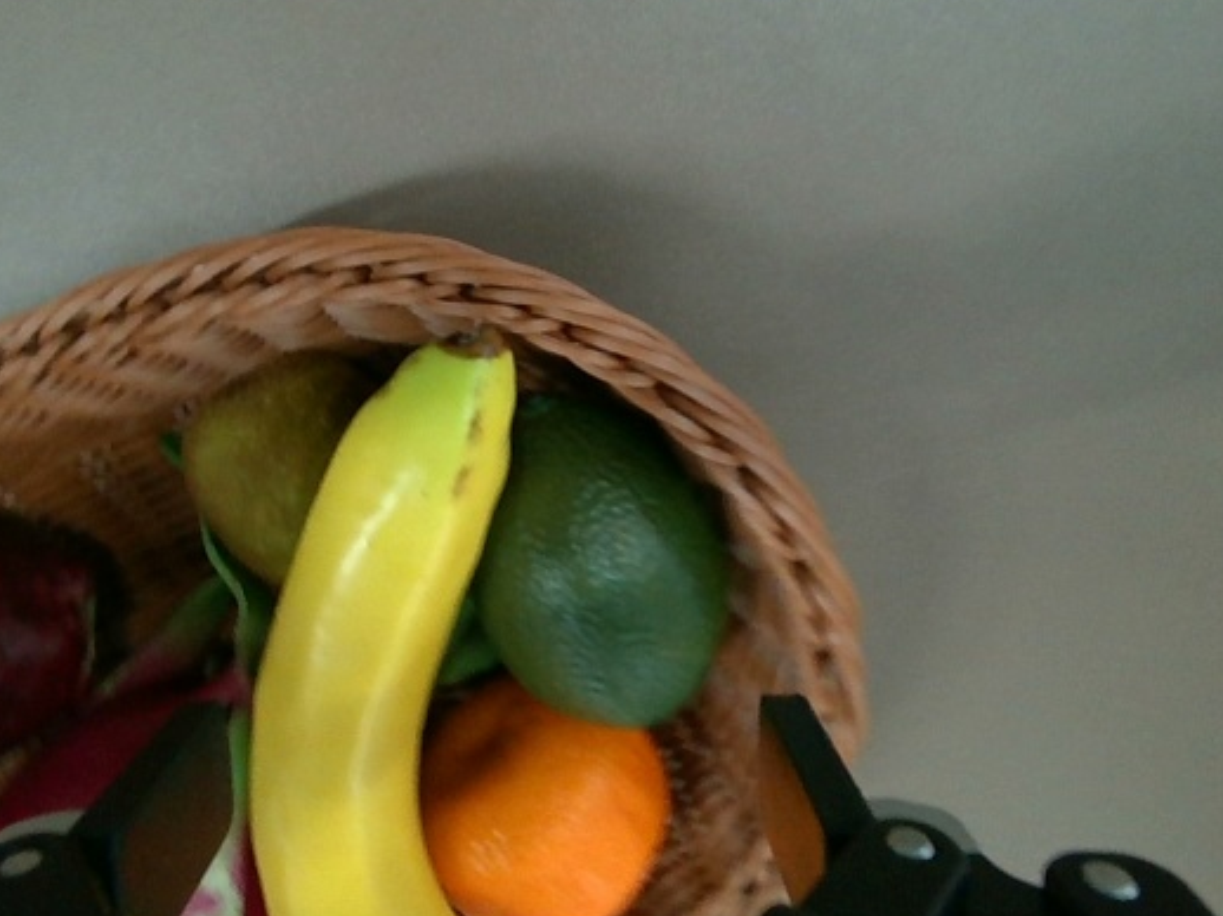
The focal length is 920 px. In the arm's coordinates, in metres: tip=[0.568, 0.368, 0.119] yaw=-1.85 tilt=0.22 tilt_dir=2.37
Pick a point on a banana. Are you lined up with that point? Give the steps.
Banana: pixel (395, 532)
Where the gripper would land: (529, 576)
Offset right in the image ~ -0.027 m
Offset up in the image ~ 0.017 m
Image right, in the arm's axes = (cos(yaw), sin(yaw)) = (cos(-1.85), sin(-1.85)) = (-0.276, -0.961)
Image up, in the arm's axes = (-sin(yaw), cos(yaw)) = (0.961, -0.276)
Move = offset right * image right + offset up * image up = -0.027 * (-0.276, -0.961) + 0.017 * (0.961, -0.276) = (0.024, 0.021) m
Target = tip + move = (0.568, 0.368) + (0.024, 0.021) = (0.592, 0.389) m
Distance to move = sqrt(0.024**2 + 0.021**2) = 0.032 m
Lined up (within 0.02 m)? 0.032 >= 0.02, so no
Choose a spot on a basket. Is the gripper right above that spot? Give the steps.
Basket: pixel (38, 416)
Where the gripper would land: (529, 576)
Offset right in the image ~ -0.135 m
Offset up in the image ~ 0.025 m
Image right, in the arm's axes = (cos(yaw), sin(yaw)) = (cos(-1.85), sin(-1.85)) = (-0.276, -0.961)
Image up, in the arm's axes = (-sin(yaw), cos(yaw)) = (0.961, -0.276)
Move = offset right * image right + offset up * image up = -0.135 * (-0.276, -0.961) + 0.025 * (0.961, -0.276) = (0.061, 0.123) m
Target = tip + move = (0.568, 0.368) + (0.061, 0.123) = (0.629, 0.491) m
Distance to move = sqrt(0.061**2 + 0.123**2) = 0.137 m
Lined up (within 0.02 m)? 0.137 >= 0.02, so no
